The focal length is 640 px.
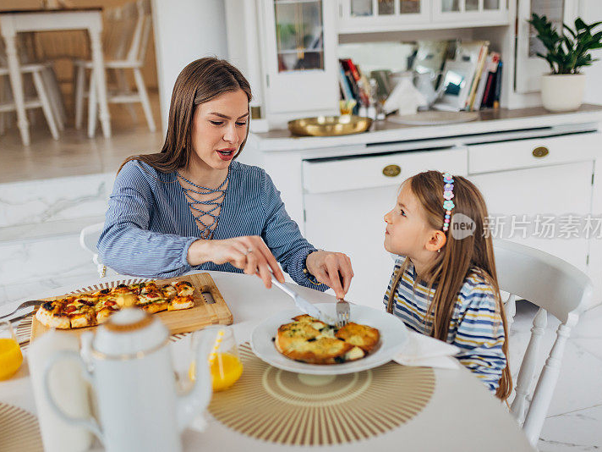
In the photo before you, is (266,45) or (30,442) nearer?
(30,442)

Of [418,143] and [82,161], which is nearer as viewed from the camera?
[418,143]

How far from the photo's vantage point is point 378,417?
33.5 inches

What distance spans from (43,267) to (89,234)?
1540mm

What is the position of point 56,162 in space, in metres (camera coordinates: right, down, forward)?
(-1.45, -0.38, 3.79)

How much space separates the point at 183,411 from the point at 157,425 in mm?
43

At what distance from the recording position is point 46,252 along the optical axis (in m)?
3.11

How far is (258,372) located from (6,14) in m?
3.86

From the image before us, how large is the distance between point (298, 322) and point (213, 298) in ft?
0.91

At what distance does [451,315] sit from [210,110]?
0.75 m

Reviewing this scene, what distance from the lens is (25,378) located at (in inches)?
40.2

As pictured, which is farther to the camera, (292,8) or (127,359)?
(292,8)

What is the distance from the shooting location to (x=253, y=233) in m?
1.73

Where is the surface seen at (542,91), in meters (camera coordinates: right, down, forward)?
(1.01, -0.56, 2.68)

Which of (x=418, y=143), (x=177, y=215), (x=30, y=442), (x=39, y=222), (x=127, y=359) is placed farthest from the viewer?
(x=39, y=222)

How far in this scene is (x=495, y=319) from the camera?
1.23m

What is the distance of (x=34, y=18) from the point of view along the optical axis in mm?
4193

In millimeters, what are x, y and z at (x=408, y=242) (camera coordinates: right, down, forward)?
(235, 36, 1395)

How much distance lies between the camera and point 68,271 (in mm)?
3145

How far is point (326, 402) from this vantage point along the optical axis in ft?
2.93

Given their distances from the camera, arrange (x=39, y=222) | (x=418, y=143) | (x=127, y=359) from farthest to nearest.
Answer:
(x=39, y=222) > (x=418, y=143) > (x=127, y=359)

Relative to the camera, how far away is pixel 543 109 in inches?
109

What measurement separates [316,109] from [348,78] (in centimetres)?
24
